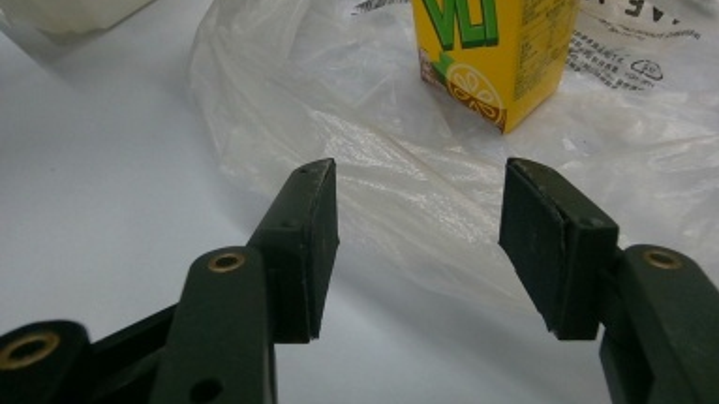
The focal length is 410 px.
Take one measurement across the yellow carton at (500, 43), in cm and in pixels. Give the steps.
Physical span ≈ 7.0 cm
Edge pixels: (419, 43), (567, 43)
Span in pixels = 567 - 419 = 148 px
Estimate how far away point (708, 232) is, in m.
0.156
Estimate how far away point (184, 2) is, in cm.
32.6
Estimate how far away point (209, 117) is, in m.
0.244
